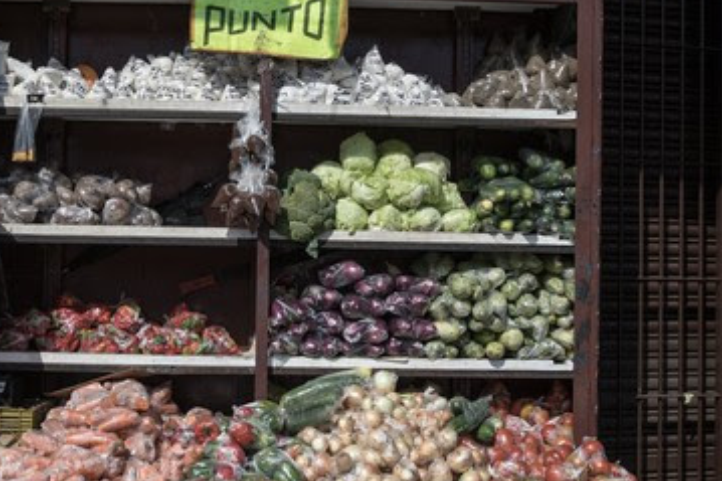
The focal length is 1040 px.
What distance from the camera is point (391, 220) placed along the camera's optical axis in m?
5.41

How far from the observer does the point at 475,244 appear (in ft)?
17.8

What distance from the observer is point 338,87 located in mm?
5495

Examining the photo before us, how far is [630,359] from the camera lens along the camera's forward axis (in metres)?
6.43

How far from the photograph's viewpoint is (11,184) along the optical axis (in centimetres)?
538

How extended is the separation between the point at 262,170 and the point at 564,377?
190 centimetres

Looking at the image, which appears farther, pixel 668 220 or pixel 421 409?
pixel 668 220

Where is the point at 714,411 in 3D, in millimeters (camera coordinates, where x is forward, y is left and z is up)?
(6567, -2156, -1044)

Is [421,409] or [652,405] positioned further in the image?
[652,405]

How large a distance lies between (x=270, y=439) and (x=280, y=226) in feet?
3.55

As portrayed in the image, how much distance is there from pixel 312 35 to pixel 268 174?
2.52 ft

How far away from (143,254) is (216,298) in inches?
19.4

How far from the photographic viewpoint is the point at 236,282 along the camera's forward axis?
6009 mm

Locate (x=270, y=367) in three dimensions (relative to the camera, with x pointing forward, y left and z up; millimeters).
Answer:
(5332, 467, -651)

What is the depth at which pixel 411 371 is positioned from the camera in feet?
17.8

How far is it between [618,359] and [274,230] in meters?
2.40

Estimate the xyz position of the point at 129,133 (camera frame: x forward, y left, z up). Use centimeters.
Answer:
(591, 134, 62)

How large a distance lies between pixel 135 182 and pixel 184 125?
1.51 feet

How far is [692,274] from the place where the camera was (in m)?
6.51

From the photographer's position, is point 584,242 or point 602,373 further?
point 602,373

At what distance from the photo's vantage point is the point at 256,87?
5.39 meters
